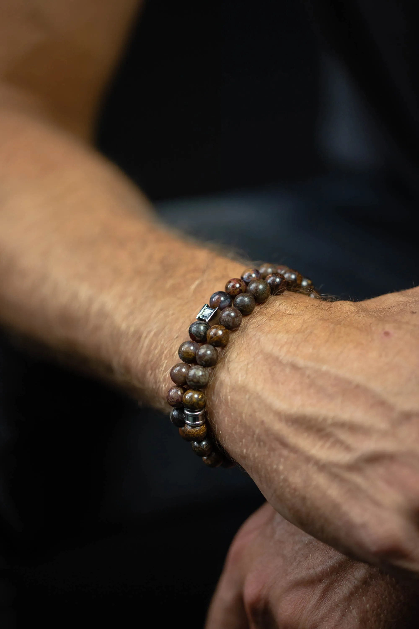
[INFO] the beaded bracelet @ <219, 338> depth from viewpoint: 249 mm.
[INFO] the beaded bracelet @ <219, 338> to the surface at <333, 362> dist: 43 mm.
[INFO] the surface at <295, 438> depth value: 225 mm.
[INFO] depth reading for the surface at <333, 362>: 225 mm.
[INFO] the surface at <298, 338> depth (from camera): 237 mm.
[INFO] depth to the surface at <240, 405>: 240 mm.
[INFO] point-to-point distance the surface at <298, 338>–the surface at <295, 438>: 33 mm.
